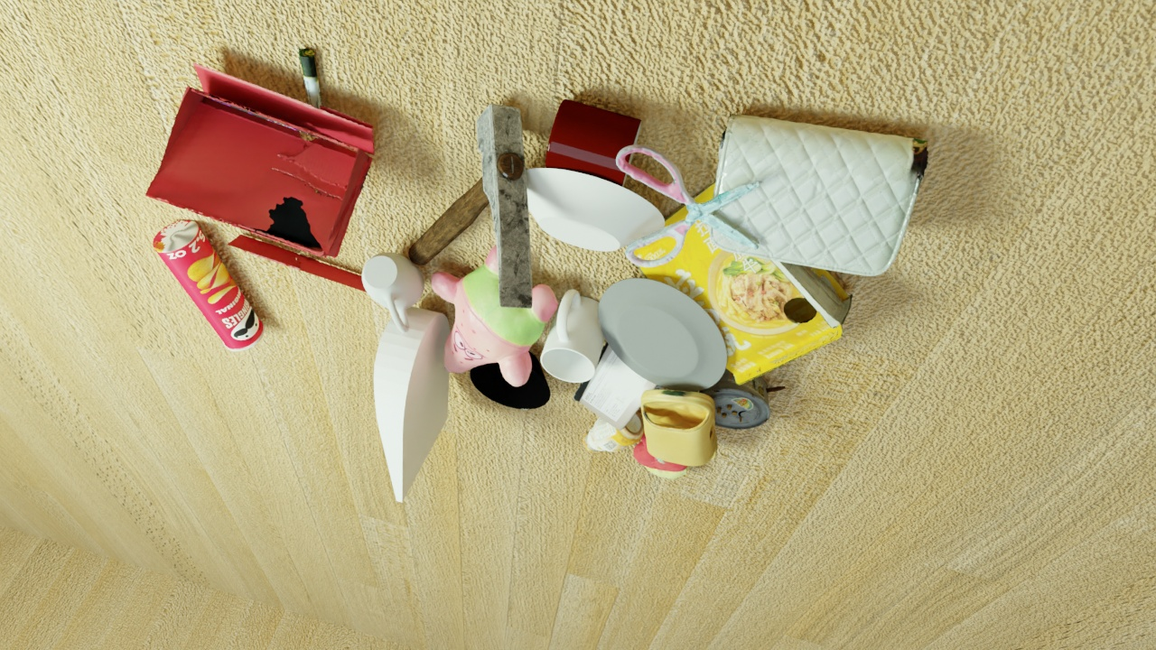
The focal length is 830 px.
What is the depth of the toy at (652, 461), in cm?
132.2
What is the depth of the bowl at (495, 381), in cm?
123.5
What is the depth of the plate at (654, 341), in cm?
102.8
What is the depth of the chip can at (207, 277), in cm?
125.3
